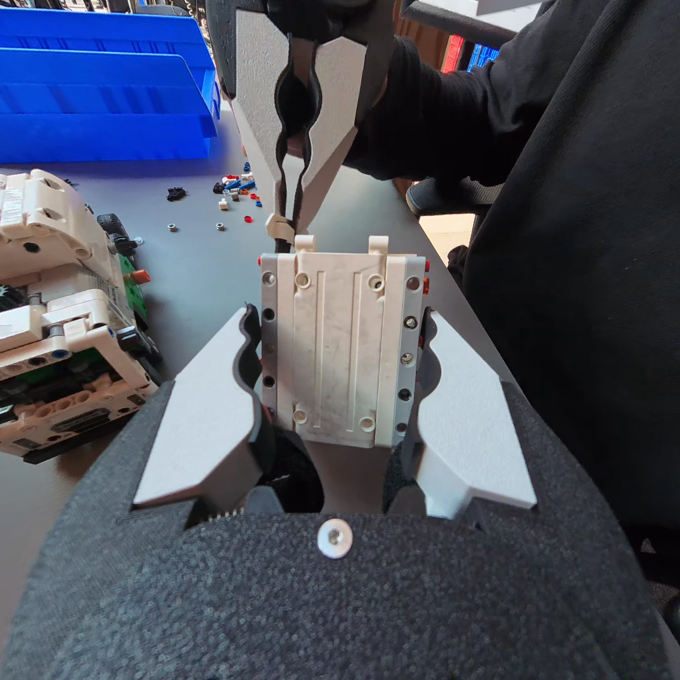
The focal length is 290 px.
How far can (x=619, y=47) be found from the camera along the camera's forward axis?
0.630 feet

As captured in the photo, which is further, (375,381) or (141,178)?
(141,178)

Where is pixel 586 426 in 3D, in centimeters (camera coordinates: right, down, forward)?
(20.3, 7.1, 23.5)

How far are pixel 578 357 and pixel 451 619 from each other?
0.262 metres

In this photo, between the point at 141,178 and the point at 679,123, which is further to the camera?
the point at 141,178

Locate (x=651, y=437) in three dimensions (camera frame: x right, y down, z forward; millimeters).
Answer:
(214, 67, 196)

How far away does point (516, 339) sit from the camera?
0.287 meters

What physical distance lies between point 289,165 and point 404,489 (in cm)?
42.6

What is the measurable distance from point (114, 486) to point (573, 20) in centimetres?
42.0

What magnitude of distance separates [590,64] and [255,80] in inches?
9.58

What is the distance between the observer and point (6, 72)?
278 mm

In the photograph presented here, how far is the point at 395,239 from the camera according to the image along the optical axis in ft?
1.000

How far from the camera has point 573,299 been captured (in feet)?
0.759

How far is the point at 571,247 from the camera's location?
23.1cm

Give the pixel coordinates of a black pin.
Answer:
(283,247)

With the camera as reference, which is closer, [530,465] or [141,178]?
[530,465]

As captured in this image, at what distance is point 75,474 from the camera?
0.523ft

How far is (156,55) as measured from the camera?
11.30 inches
